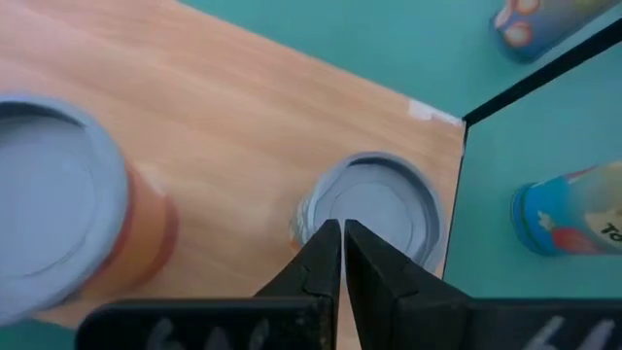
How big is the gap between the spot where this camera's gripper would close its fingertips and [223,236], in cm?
9.3

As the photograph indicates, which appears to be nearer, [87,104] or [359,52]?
[87,104]

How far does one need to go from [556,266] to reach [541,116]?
150 millimetres

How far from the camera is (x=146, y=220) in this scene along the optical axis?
12.4cm

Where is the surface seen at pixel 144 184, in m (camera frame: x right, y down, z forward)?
(-0.069, 0.003, 0.128)

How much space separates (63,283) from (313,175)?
134 mm

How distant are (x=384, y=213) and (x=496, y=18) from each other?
299 millimetres

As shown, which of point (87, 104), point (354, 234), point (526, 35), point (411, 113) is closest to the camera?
point (354, 234)

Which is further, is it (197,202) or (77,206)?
(197,202)

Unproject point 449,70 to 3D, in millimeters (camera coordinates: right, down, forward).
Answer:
(131, -104, 303)

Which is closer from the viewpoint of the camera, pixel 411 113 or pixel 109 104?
pixel 109 104

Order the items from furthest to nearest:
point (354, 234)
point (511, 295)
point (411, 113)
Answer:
point (511, 295) > point (411, 113) > point (354, 234)

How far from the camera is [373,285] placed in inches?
2.74

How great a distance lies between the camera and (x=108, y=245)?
95 millimetres

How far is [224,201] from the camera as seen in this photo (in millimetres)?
182

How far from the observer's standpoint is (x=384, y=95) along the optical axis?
0.744 ft

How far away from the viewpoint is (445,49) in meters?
0.309

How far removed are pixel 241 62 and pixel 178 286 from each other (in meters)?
0.142

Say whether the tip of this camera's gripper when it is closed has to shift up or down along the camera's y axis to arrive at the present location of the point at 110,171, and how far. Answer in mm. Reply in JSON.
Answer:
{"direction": "up", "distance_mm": 21}

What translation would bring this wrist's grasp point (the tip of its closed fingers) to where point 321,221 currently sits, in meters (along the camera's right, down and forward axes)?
(-0.007, -0.001, 0.025)

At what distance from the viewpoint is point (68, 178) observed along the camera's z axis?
98 millimetres

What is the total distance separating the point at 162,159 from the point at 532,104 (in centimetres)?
34.7

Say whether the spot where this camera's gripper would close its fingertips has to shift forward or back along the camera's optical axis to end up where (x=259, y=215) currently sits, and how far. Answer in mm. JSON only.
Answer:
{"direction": "forward", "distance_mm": 76}

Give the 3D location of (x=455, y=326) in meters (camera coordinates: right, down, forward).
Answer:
(0.017, 0.018, 0.038)

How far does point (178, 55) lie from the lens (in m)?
0.198

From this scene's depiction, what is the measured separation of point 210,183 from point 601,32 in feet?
0.690

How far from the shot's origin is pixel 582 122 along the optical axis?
1.083 ft
